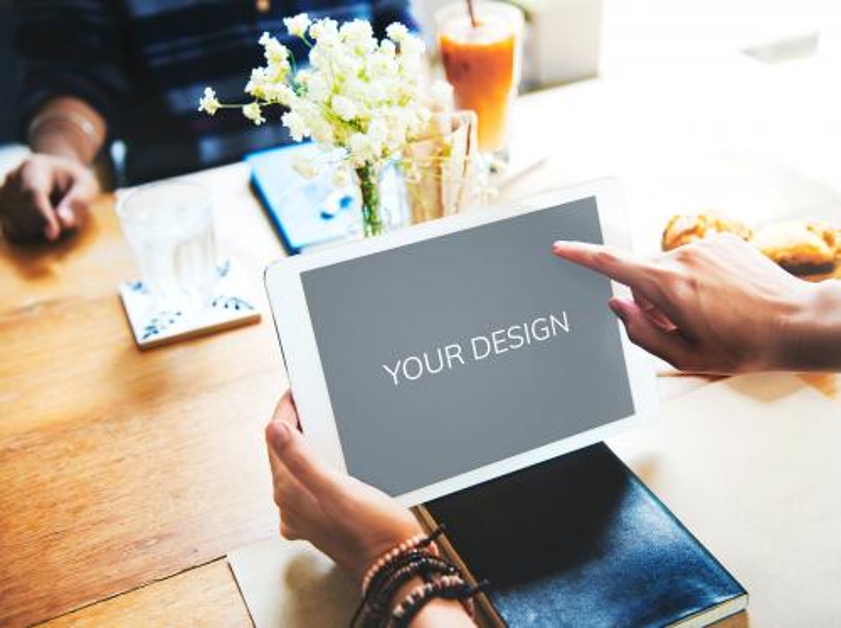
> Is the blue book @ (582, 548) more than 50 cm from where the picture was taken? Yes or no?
Yes.
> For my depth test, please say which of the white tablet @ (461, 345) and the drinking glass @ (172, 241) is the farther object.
drinking glass
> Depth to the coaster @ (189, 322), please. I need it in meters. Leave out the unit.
0.913
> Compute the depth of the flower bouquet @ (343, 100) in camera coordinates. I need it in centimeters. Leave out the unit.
75.6
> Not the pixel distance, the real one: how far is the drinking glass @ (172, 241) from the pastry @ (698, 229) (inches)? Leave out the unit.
14.9
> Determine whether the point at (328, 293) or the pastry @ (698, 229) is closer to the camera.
point at (328, 293)
